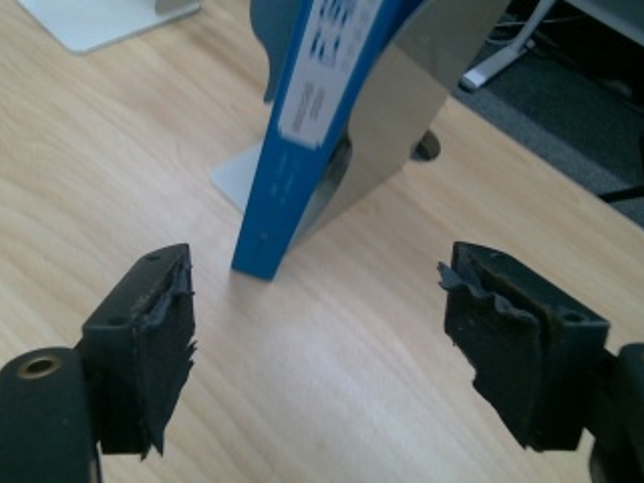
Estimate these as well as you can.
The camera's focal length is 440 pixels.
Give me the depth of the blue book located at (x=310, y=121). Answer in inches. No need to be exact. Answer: 7 in.
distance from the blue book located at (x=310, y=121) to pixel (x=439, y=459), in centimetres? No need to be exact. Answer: 20 cm.
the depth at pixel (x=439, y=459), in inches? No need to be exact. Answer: 10 in.
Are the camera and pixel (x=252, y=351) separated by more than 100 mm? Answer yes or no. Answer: Yes.
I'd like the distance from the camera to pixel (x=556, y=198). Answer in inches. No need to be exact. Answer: 16 in.
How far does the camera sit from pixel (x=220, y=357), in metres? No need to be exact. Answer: 0.24 m.
